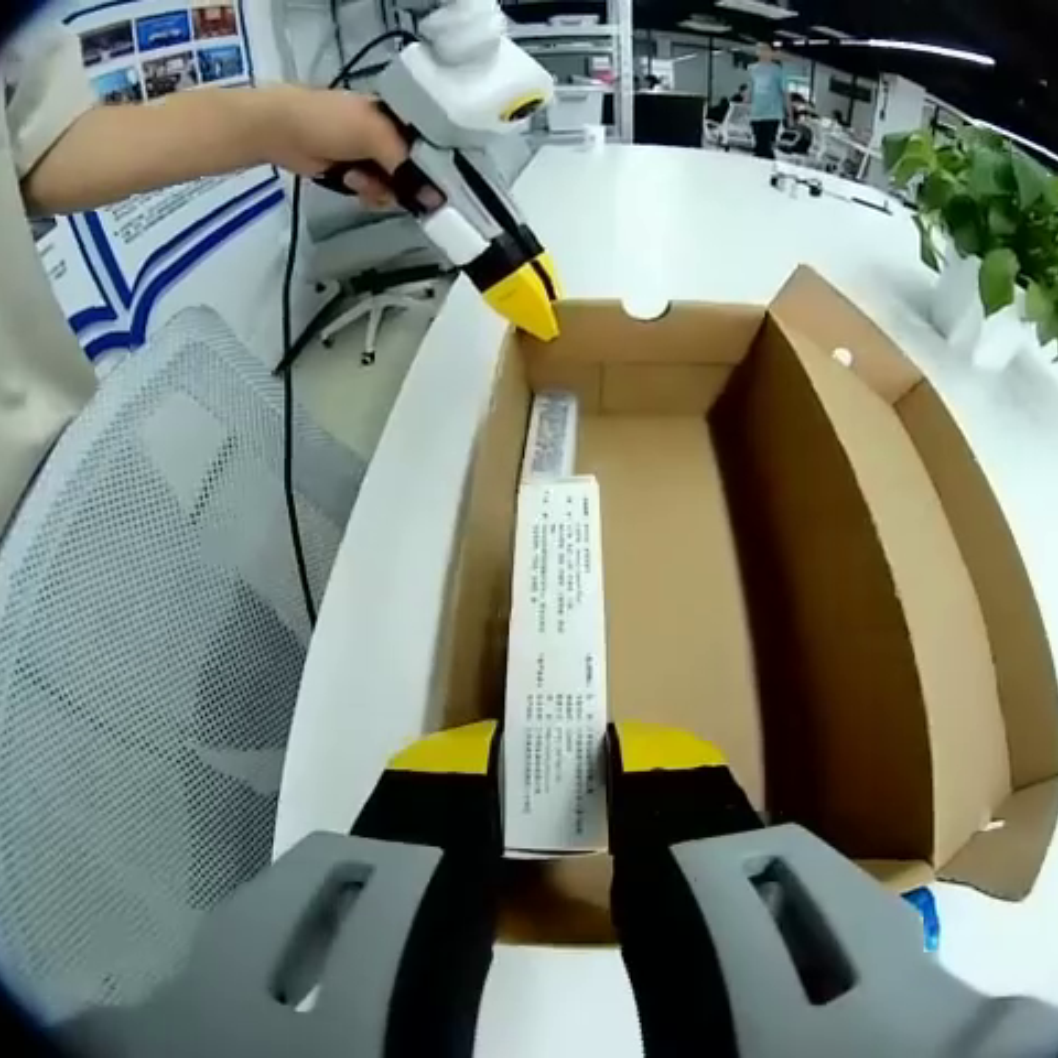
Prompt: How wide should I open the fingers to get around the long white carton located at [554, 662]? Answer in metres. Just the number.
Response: 0.026

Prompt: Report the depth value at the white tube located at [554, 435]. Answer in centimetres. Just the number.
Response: 26.2

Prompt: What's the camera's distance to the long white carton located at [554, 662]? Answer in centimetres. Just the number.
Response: 12.1

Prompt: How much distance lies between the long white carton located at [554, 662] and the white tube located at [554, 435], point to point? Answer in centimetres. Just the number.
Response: 16.6

